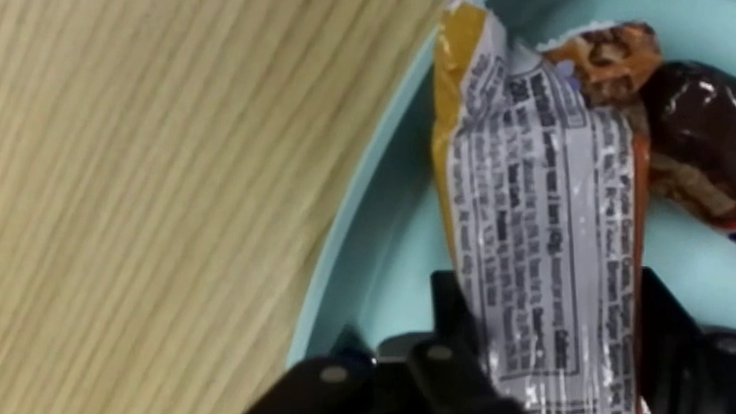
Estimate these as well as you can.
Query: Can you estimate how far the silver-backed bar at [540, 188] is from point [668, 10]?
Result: 7.0 centimeters
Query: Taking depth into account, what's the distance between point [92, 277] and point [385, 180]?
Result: 8.4 centimeters
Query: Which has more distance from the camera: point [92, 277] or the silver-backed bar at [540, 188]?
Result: Point [92, 277]
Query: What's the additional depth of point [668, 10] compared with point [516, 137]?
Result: 3.8 centimeters
